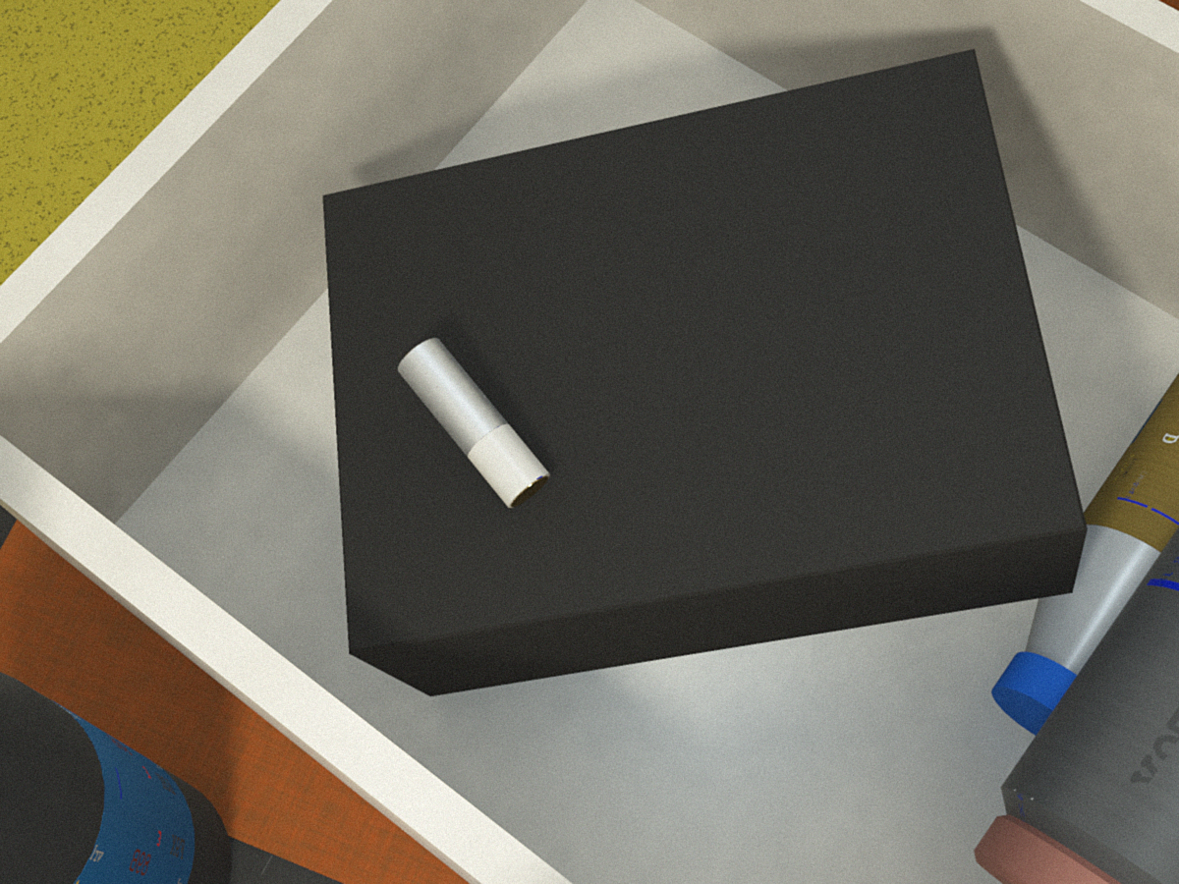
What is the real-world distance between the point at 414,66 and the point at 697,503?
0.617ft

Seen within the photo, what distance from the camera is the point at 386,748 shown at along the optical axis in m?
0.37

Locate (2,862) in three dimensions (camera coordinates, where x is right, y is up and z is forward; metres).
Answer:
(-0.125, -0.090, 0.333)

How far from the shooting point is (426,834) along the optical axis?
1.176 ft

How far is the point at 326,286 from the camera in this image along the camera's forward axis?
0.55 meters

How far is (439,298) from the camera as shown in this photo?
0.45 metres

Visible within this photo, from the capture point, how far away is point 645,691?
1.598 ft

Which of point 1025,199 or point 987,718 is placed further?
point 1025,199

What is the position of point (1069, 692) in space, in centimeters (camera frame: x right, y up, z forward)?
(12.7, -6.6, 41.3)

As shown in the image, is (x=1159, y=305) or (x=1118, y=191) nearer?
(x=1118, y=191)

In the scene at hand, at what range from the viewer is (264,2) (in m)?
1.62

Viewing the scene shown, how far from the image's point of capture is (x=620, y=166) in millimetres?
455

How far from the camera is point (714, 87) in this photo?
0.57 m

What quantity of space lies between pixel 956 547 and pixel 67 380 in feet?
0.83

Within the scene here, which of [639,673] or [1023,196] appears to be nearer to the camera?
[639,673]

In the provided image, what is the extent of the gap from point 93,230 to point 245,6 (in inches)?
50.50

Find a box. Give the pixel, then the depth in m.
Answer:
[700,387], 0.426 m

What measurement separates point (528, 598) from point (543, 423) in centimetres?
5.0
